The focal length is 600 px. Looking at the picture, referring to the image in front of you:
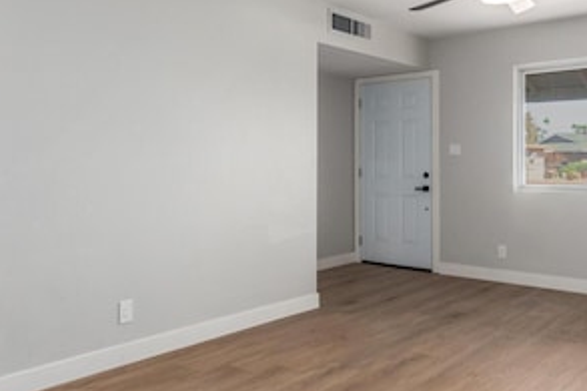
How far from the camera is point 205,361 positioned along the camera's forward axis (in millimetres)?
3701

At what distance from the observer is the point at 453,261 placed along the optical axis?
6.36 metres

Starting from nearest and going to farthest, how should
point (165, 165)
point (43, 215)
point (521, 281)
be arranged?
1. point (43, 215)
2. point (165, 165)
3. point (521, 281)

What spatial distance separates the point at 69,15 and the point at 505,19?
3.91m

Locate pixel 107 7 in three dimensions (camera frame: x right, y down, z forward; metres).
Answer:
(-1.10, -1.12, 3.48)

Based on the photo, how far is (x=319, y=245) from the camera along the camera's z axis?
677 cm

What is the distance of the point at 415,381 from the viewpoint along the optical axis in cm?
338

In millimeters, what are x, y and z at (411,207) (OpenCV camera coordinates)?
(1337, 122, 6728)

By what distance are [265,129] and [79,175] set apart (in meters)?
1.55

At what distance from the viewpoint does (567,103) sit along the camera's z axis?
5638 millimetres

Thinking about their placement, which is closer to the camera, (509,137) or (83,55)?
(83,55)

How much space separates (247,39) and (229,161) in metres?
0.92

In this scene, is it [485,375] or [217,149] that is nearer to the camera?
[485,375]

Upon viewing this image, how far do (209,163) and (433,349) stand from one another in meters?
1.94

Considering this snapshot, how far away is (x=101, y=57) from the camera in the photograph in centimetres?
347

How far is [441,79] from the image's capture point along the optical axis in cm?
635

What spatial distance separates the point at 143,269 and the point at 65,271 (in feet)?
1.68

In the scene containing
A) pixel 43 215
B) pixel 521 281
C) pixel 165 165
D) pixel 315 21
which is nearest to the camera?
pixel 43 215

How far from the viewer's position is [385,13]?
5285 millimetres

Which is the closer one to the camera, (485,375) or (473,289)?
(485,375)

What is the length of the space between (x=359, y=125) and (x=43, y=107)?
14.7ft

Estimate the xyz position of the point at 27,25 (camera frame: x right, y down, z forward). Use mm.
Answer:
(-1413, -910, 3144)

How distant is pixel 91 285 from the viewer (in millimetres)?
3488
